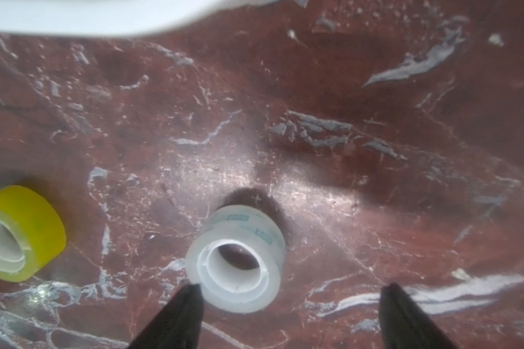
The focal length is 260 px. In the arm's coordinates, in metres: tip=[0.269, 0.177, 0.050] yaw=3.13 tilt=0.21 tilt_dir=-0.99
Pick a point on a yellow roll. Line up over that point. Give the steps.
Yellow roll: pixel (13, 213)
Spot straight below the gripper: (300, 230)
Offset right in the image ≈ -0.150 m
Offset up in the image ≈ 0.004 m
Image right, in the arm's axes = (cos(yaw), sin(yaw)) = (cos(3.13), sin(3.13)) = (-1.000, 0.012)
Image up, in the arm's axes = (-sin(yaw), cos(yaw)) = (-0.012, -1.000)
Move = offset right × image right + offset up × image up = -0.150 × (-1.000, 0.012) + 0.004 × (-0.012, -1.000) = (0.150, -0.006) m
Goal = tip + move = (0.269, 0.177) + (0.150, -0.006) = (0.419, 0.171) m
Length of the move = √(0.150² + (-0.006)²) = 0.150 m
Lined up already (within 0.02 m)? 0.150 ≥ 0.02, so no
